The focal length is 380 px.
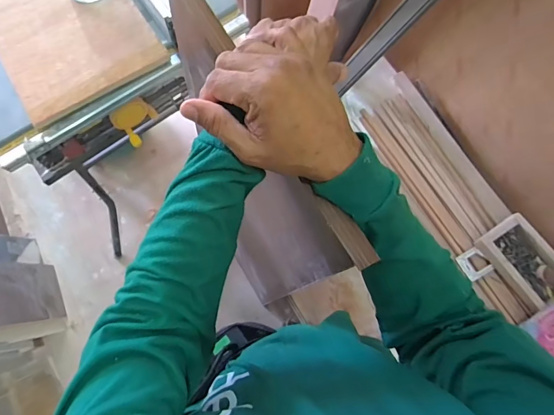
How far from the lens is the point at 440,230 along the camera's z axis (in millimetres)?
980

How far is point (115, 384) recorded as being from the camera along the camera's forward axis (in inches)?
11.92

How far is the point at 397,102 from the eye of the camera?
1061 millimetres

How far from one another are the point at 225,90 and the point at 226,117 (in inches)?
0.84

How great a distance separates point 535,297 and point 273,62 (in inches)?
34.01

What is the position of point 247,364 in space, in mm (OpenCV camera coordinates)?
(-36, 189, 452)

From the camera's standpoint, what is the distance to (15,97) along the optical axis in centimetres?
73.8

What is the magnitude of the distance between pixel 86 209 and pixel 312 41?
4.763 feet

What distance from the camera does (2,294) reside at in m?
1.147

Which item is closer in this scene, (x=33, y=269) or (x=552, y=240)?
(x=552, y=240)

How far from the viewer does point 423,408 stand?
304 mm

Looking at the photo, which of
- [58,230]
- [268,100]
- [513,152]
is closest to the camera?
[268,100]

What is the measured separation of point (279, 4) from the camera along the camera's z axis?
1460 mm

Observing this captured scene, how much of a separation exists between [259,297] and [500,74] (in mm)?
1016

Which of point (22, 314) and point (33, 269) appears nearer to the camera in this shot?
point (22, 314)

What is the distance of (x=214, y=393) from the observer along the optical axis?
0.423 m

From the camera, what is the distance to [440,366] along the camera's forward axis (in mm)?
366

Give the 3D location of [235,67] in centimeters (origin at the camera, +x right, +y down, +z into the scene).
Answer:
(-3.5, -11.6, 31.0)

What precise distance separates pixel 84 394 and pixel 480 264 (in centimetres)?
90.2

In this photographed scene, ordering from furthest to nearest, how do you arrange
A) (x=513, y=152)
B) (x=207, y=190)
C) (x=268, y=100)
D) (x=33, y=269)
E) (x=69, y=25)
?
(x=33, y=269), (x=513, y=152), (x=69, y=25), (x=207, y=190), (x=268, y=100)

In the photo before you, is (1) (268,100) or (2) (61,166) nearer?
(1) (268,100)

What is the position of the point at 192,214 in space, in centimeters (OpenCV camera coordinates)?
(-8.0, 0.6, 34.7)

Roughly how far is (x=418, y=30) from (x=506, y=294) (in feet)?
2.302
